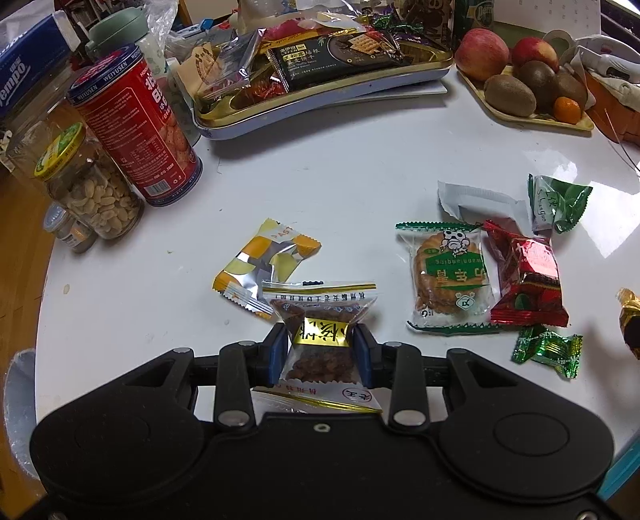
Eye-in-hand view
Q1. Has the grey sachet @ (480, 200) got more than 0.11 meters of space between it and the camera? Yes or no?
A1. yes

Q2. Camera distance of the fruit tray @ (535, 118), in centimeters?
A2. about 26.1 centimeters

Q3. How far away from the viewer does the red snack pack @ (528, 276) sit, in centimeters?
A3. about 15.3 centimeters

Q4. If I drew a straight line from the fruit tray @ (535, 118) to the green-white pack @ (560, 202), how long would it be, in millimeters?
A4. about 162 millimeters

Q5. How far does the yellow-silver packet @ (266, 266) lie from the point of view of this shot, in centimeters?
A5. about 20.3 centimeters

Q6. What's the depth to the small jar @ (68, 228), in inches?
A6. about 9.2 inches

